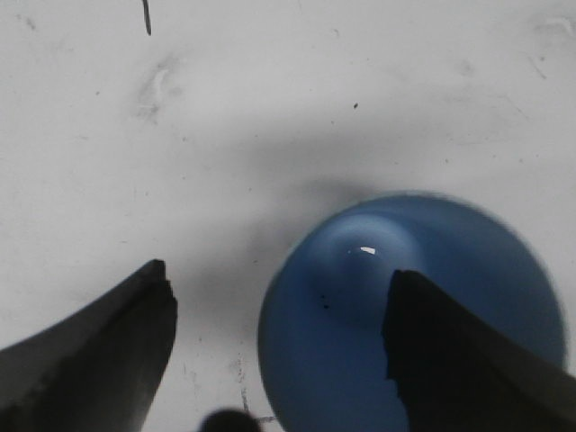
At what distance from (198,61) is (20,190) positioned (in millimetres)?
95

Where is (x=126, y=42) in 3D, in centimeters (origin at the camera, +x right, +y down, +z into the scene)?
(-7.0, -6.6, 19.1)

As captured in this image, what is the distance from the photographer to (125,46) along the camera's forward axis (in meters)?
0.191

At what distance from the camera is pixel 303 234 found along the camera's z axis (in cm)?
19.0

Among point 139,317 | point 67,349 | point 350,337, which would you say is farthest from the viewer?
point 350,337

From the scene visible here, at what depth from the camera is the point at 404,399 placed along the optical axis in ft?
0.354

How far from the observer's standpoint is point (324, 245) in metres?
0.188

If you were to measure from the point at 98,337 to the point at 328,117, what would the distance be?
0.443ft

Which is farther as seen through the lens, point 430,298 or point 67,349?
point 430,298

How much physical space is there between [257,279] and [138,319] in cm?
9.9

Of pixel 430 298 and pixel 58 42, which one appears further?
pixel 58 42

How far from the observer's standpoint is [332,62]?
0.189m

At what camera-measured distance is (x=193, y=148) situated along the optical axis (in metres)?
0.191

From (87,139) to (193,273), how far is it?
74 mm

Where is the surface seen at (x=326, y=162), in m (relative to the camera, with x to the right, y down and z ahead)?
(0.016, -0.014, 0.189)

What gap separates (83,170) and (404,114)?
0.460ft

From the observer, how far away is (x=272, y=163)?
0.190 meters

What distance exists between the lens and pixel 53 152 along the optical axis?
192 millimetres

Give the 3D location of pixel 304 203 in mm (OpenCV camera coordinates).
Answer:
(7, 3, 190)

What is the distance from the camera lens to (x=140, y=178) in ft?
0.628

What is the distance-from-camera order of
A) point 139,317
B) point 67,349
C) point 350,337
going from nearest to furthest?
point 67,349, point 139,317, point 350,337

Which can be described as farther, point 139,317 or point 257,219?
point 257,219
